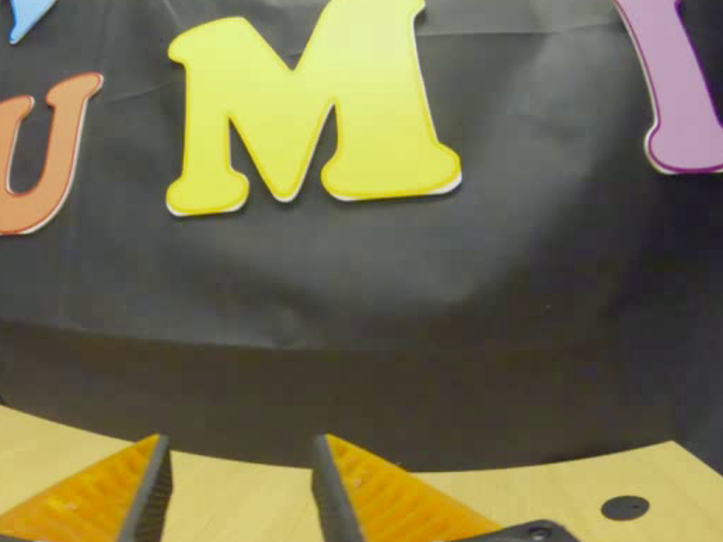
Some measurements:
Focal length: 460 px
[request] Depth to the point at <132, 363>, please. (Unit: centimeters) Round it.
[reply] 50 cm
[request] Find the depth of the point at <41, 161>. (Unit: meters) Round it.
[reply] 0.54 m
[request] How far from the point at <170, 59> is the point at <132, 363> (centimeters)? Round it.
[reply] 47 cm
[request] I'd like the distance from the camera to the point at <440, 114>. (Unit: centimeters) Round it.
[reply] 45 cm
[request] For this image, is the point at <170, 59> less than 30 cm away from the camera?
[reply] no
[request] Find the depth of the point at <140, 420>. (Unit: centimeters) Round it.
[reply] 50 cm
